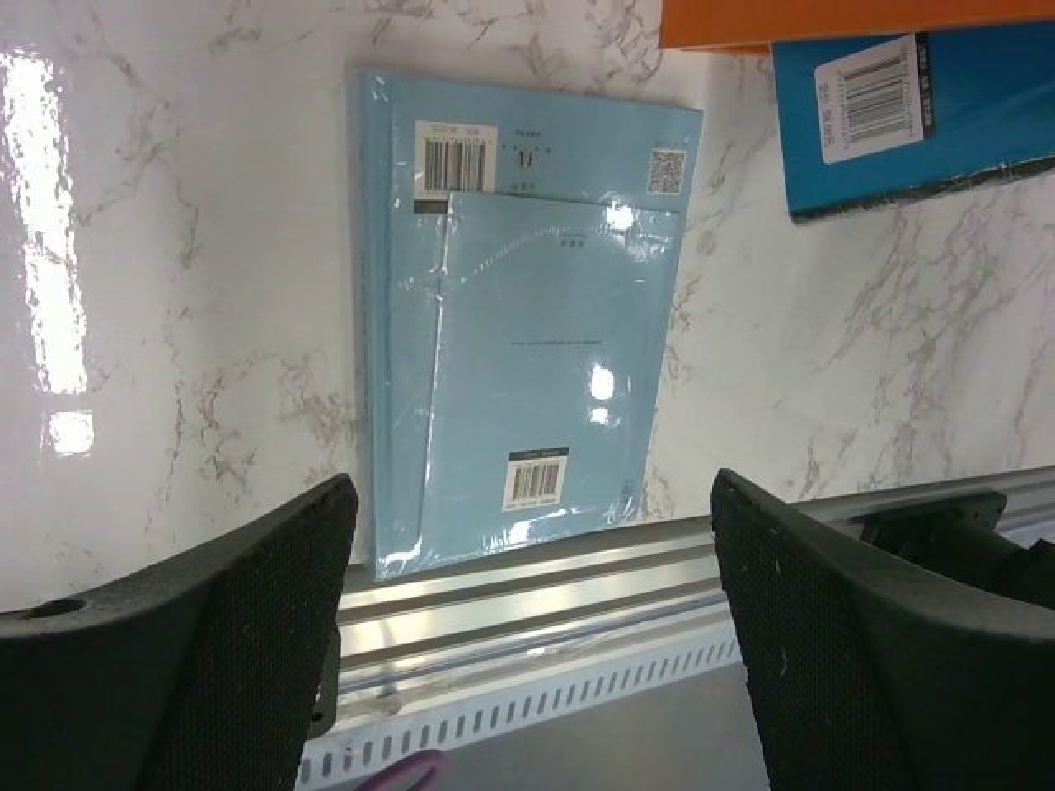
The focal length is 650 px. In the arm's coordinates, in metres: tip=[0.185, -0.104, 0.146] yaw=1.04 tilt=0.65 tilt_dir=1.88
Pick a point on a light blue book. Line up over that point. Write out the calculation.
Light blue book: pixel (557, 289)
Going straight down, the gripper lands at: (383, 329)
Gap right in the image: about 0.077 m
Gap up in the image: about 0.007 m
Image right, in the arm's axes = (cos(yaw), sin(yaw)) = (cos(1.04), sin(1.04)) = (0.506, 0.862)
Image up, in the arm's axes = (-sin(yaw), cos(yaw)) = (-0.862, 0.506)
Move = gap right * image right + gap up * image up = 0.077 * (0.506, 0.862) + 0.007 * (-0.862, 0.506) = (0.033, 0.070) m
New position = tip + move = (0.185, -0.104) + (0.033, 0.070) = (0.218, -0.034) m
Length of the move = sqrt(0.033^2 + 0.070^2) = 0.077 m
Lined up to begin with (within 0.02 m)? 0.077 >= 0.02, so no
